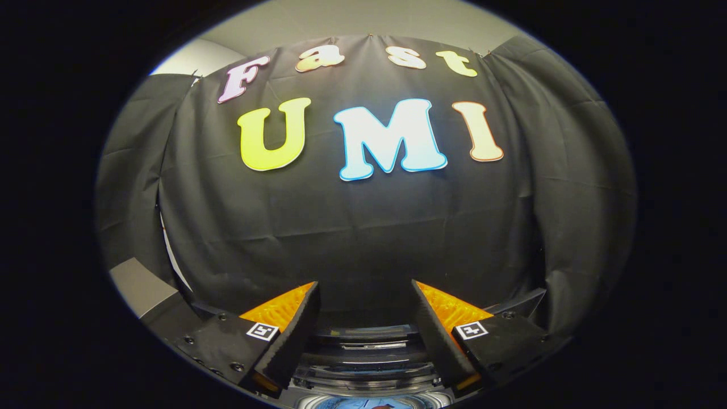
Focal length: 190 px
Is a black cloth wall in the frame? (Y/N)
Y
So how far away from us is the point at [483, 226] in this picture? Give it in inches. Digits only.
22.8
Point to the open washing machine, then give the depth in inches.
Not in view
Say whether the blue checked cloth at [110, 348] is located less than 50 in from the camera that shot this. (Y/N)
Not in the image
Tell me if the point at [481, 263] is nearer to the camera than 40 in. (Y/N)
Y
